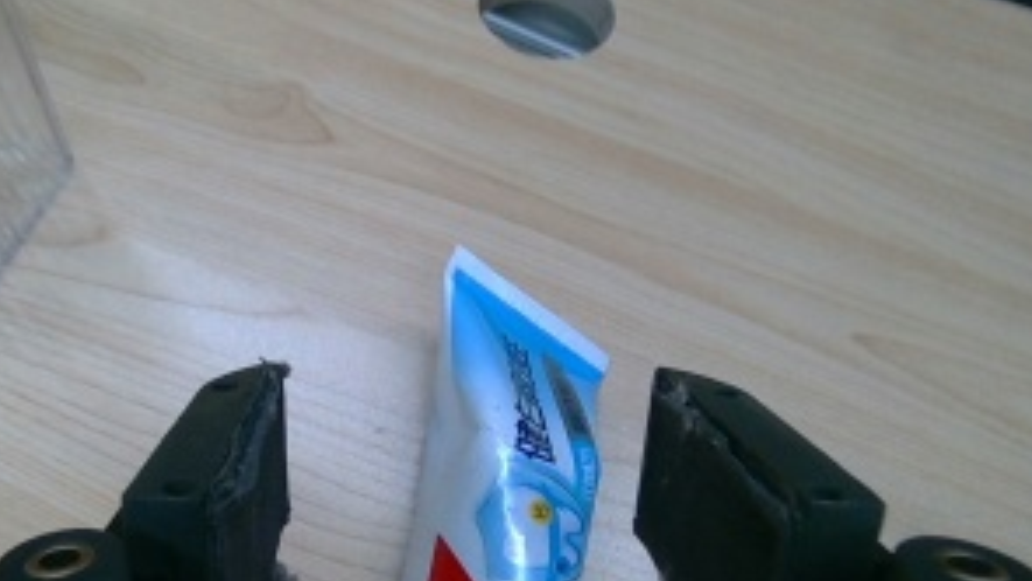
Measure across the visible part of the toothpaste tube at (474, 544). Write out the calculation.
Actual size ~ 3.8 cm
Edge pixels: (413, 534), (582, 562)
Size in the image = sqrt((582 - 413)**2 + (562 - 534)**2) = 171 px
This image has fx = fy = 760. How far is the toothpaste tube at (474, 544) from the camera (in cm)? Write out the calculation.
Distance = focal length * actual size / size in the image = 760 * 3.8 / 171 = 16.9 cm
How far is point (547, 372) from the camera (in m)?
0.198
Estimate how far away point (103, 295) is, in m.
0.219
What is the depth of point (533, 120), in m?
0.253
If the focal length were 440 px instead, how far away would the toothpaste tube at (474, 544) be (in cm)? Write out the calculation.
Distance = focal length * actual size / size in the image = 440 * 3.8 / 171 = 9.8 cm
